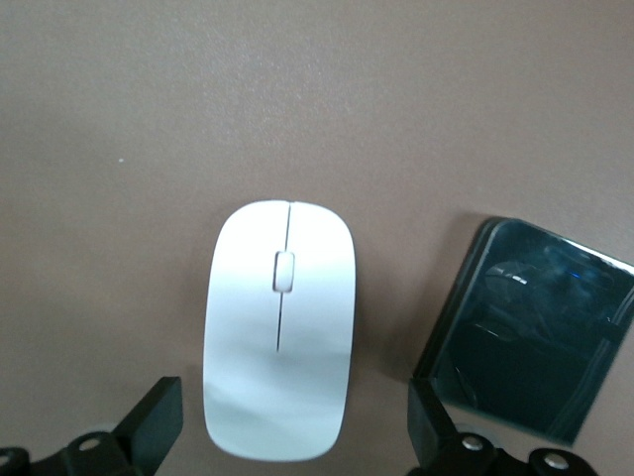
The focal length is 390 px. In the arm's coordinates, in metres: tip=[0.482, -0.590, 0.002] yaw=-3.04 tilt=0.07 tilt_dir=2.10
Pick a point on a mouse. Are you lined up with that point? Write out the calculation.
Mouse: pixel (279, 327)
Where the gripper would land: (296, 386)
Error right in the picture ≈ -0.006 m
Error up in the picture ≈ 0.027 m
Picture right, in the arm's axes = (cos(yaw), sin(yaw)) = (cos(-3.04), sin(-3.04)) = (-0.995, -0.101)
Picture up, in the arm's axes = (-sin(yaw), cos(yaw)) = (0.101, -0.995)
Move = error right × picture right + error up × picture up = -0.006 × (-0.995, -0.101) + 0.027 × (0.101, -0.995) = (0.009, -0.026) m
Target = tip + move = (0.482, -0.590) + (0.009, -0.026) = (0.491, -0.616) m
Length of the move = √(0.009² + (-0.026)²) = 0.028 m
Lined up (within 0.02 m)? 0.028 ≥ 0.02, so no
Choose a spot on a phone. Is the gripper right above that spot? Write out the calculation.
Phone: pixel (530, 341)
Where the gripper would land: (296, 386)
Error right in the picture ≈ 0.101 m
Error up in the picture ≈ 0.017 m
Picture right, in the arm's axes = (cos(yaw), sin(yaw)) = (cos(-3.04), sin(-3.04)) = (-0.995, -0.101)
Picture up, in the arm's axes = (-sin(yaw), cos(yaw)) = (0.101, -0.995)
Move = error right × picture right + error up × picture up = 0.101 × (-0.995, -0.101) + 0.017 × (0.101, -0.995) = (-0.099, -0.027) m
Target = tip + move = (0.482, -0.590) + (-0.099, -0.027) = (0.383, -0.617) m
Length of the move = √((-0.099)² + (-0.027)²) = 0.103 m
Lined up (within 0.02 m)? 0.103 ≥ 0.02, so no
